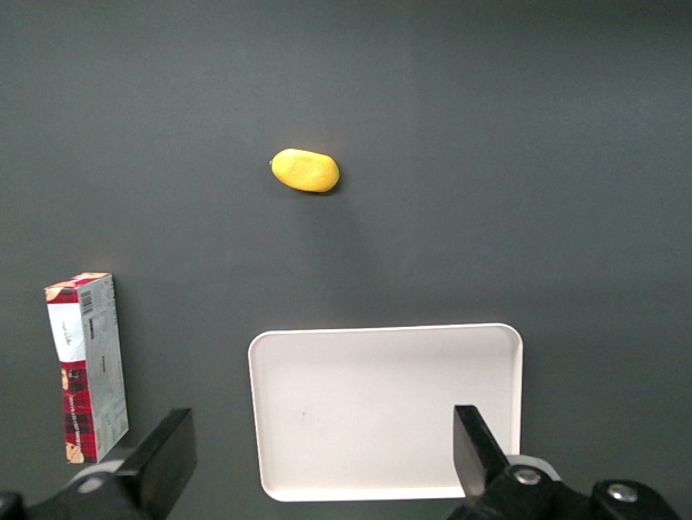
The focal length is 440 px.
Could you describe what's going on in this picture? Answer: A yellow lemon, a red and white box with a plaid pattern, and an empty white rectangular tray sit apart on a plain dark grey surface. Two black gripper fingers reach in from the bottom corners of the view.
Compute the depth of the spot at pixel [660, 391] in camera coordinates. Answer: I'd say 61.2 centimetres.
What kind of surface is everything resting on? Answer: Everything rests on a plain, dark grey surface.
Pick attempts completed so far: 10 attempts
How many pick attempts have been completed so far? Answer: 10 attempts
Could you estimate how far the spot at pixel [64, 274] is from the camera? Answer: Approximately 61.8 centimetres.
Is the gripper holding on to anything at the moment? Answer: No, the gripper is open and nothing is held between its fingers.
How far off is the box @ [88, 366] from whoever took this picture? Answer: 55.2 centimetres.
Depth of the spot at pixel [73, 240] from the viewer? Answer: Its depth is about 60.9 centimetres.
